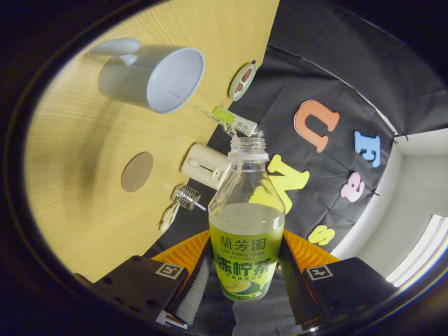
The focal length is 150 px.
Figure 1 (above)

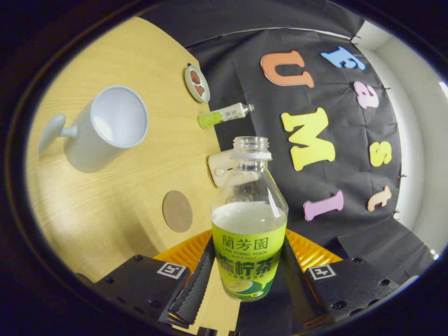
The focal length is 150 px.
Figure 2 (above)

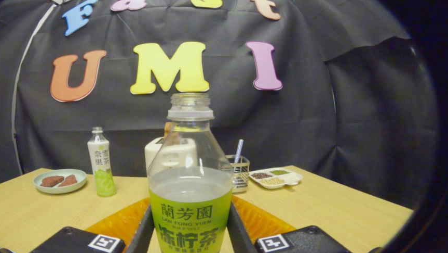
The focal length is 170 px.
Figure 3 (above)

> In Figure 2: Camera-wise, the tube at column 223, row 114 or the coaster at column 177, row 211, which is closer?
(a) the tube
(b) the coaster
b
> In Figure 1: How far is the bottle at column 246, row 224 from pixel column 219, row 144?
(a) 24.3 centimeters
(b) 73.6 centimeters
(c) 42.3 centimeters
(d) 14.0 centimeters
b
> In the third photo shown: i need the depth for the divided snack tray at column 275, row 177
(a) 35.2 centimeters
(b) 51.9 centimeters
b
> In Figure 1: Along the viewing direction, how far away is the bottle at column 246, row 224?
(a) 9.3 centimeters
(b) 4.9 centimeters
a
